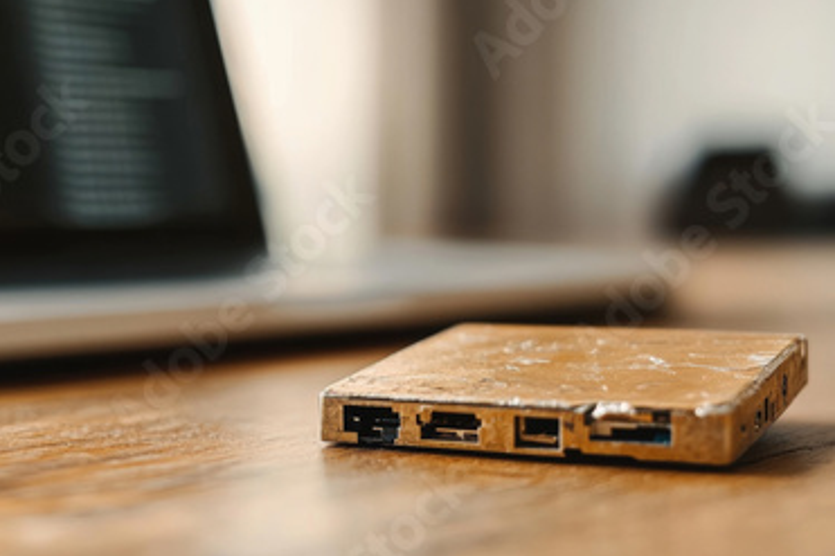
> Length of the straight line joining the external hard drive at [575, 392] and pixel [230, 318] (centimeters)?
17.1
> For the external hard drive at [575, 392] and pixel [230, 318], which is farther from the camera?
pixel [230, 318]
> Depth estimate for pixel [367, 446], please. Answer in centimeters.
36.5
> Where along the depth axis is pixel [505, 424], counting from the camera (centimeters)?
34.8
